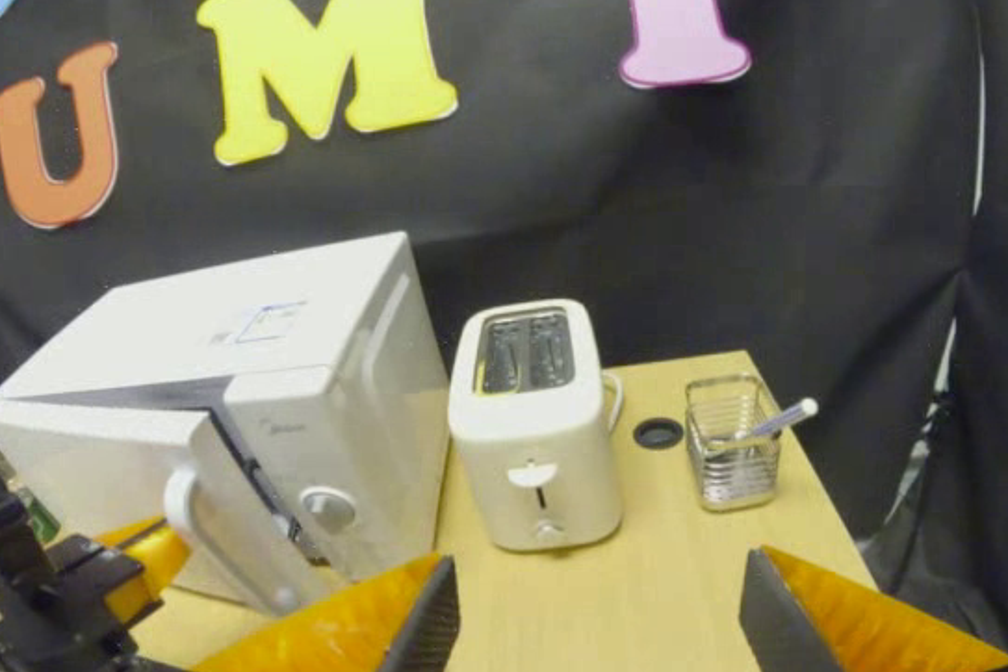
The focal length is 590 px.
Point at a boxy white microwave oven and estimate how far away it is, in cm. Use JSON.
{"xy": [225, 409], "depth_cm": 37.5}
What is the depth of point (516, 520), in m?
0.477
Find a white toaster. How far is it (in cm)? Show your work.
Position in the image: (531, 409)
Endpoints: (453, 438), (611, 416)
Apparent span = √((611 - 453)² + (438 - 416)²) = 160 px
Physical span ≈ 12.1 cm
Distance from the camera = focal length · physical span / apparent span = 590 · 12.1 / 160 = 44.6 cm
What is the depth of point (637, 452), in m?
0.613
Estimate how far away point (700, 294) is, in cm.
82.0
